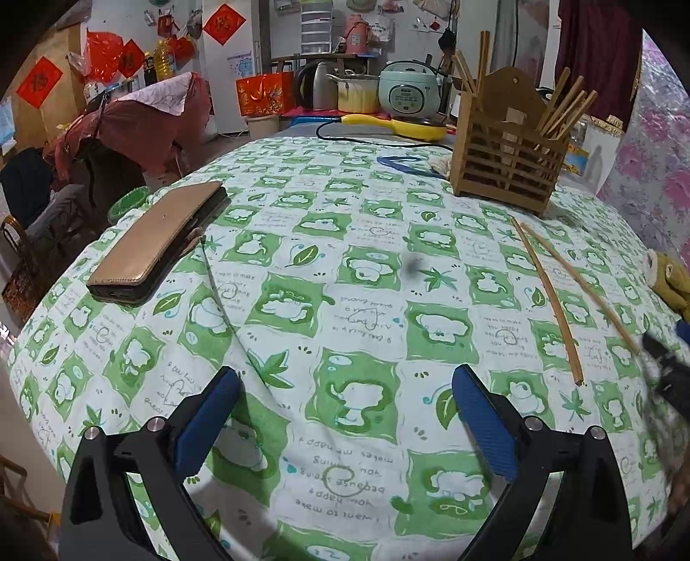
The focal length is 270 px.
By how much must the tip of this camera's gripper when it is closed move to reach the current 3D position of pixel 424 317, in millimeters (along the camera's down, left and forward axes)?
(-20, -48, 27)

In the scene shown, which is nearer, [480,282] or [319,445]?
[319,445]

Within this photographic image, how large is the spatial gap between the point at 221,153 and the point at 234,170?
1.916 meters

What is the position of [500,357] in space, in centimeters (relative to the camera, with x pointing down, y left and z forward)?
(3.8, -9.2, 13.7)

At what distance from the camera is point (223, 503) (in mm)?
74

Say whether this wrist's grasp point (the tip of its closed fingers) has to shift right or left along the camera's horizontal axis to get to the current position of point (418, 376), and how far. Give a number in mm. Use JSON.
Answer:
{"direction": "right", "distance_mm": 37}

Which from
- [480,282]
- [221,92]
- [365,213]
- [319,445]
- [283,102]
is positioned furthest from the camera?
[221,92]

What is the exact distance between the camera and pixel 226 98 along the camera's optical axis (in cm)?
177.8

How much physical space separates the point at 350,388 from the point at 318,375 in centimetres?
1.8

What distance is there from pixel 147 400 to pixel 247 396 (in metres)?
0.062

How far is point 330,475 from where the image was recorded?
0.292 ft

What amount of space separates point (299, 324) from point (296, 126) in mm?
789

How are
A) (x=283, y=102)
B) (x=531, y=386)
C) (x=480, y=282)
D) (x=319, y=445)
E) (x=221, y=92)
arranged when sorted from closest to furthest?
1. (x=319, y=445)
2. (x=531, y=386)
3. (x=480, y=282)
4. (x=283, y=102)
5. (x=221, y=92)

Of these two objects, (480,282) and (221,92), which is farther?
(221,92)

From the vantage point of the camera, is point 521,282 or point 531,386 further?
point 521,282

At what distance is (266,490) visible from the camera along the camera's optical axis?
82 millimetres

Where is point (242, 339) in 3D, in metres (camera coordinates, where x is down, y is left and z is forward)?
(0.026, 0.059, 0.141)

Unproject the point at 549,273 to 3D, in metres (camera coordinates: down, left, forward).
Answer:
(-0.019, -0.194, 0.199)

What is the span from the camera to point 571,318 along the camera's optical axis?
0.523 ft

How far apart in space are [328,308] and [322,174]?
230 mm

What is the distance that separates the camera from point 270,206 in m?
0.256

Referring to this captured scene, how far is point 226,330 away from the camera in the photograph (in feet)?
0.417

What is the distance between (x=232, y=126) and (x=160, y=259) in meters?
2.625

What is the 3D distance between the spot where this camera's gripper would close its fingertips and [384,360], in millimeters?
21

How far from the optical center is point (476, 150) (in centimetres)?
26.0

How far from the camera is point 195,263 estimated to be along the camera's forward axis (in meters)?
0.166

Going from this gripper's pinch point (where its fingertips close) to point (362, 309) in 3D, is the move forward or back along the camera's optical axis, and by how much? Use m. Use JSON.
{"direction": "forward", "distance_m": 0.030}
